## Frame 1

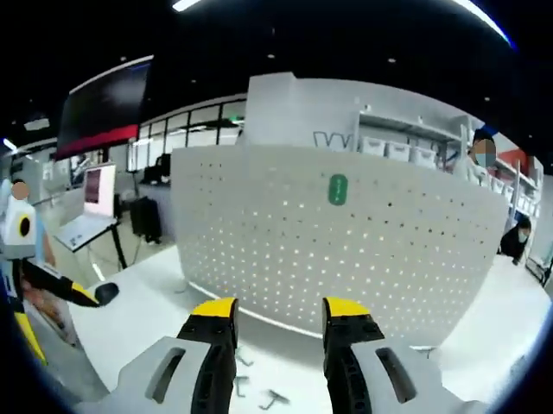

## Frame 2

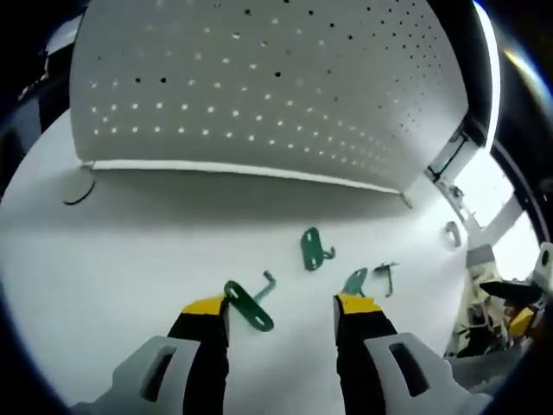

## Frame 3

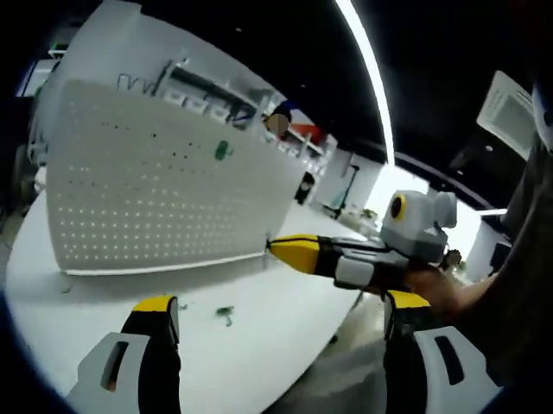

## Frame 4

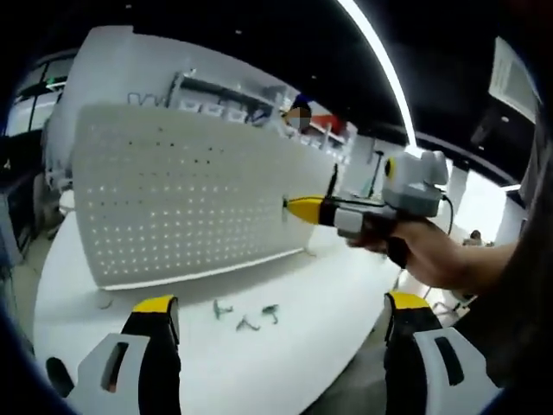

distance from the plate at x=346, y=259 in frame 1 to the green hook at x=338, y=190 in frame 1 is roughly 10.8 centimeters
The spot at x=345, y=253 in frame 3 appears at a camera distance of 14.8 centimeters.
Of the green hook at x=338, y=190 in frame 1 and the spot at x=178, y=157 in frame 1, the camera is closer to the green hook at x=338, y=190 in frame 1.
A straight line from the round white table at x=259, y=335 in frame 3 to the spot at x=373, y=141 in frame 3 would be 541.3 centimeters long.
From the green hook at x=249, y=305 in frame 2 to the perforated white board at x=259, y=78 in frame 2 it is 19.4 centimeters.
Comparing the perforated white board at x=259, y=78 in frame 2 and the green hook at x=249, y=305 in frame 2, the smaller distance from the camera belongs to the green hook.
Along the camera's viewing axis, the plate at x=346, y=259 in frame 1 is 26.8 centimeters out.
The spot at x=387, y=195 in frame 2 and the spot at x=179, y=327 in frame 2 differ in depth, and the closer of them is the spot at x=179, y=327 in frame 2.
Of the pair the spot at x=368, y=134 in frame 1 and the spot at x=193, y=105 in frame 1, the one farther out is the spot at x=193, y=105 in frame 1.
